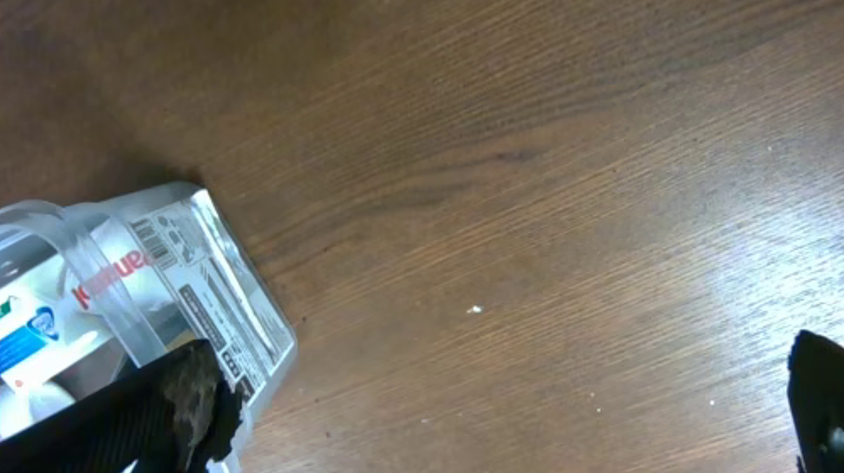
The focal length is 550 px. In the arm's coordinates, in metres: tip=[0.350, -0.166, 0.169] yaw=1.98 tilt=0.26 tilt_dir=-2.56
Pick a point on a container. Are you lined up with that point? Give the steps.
Container: at (92, 282)
Where the gripper would land: (502, 178)
Offset right in the image ≈ -0.139 m
Offset up in the image ≈ -0.021 m
Image right, in the arm's axes = (cos(yaw), sin(yaw)) = (cos(1.98), sin(1.98)) = (-0.398, 0.917)
Image up, in the arm's axes = (-sin(yaw), cos(yaw)) = (-0.917, -0.398)
Move = offset right × image right + offset up × image up = -0.139 × (-0.398, 0.917) + (-0.021) × (-0.917, -0.398) = (0.075, -0.119) m
New position = tip + move = (0.350, -0.166) + (0.075, -0.119) = (0.425, -0.285) m
Distance to move = √(0.075² + (-0.119)²) = 0.141 m
Lined up (within 0.02 m)? 0.141 ≥ 0.02, so no
